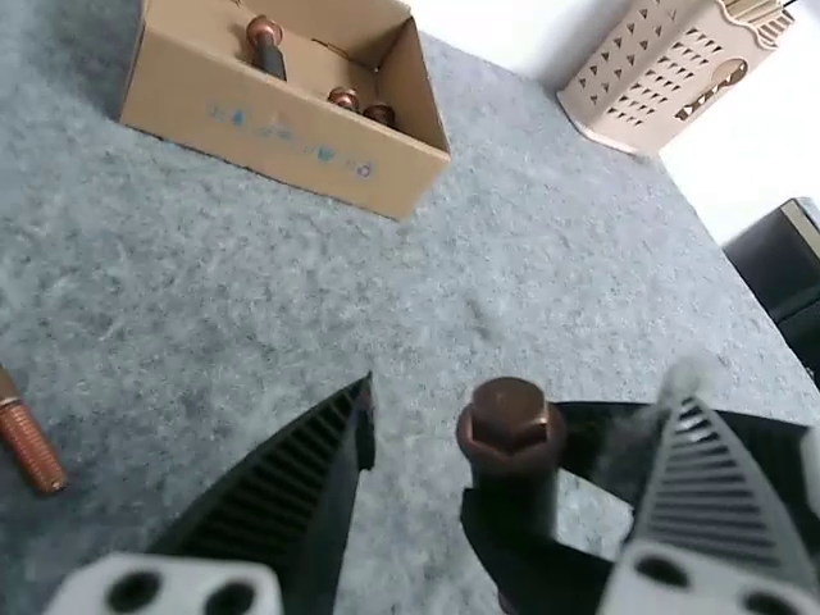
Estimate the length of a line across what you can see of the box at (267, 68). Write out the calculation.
Actual size ≈ 15.3 cm
Endpoints: (140, 27), (442, 125)
Size in pixels = √((442 − 140)² + (125 − 27)²) = 318 px
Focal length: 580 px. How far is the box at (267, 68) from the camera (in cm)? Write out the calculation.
Distance = focal length × actual size ÷ size in pixels = 580 × 15.3 ÷ 318 = 27.9 cm
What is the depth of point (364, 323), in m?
0.266
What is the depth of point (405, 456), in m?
0.238
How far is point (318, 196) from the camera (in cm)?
29.9
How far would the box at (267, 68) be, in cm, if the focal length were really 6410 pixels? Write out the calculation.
Distance = focal length × actual size ÷ size in pixels = 6410 × 15.3 ÷ 318 = 308.4 cm
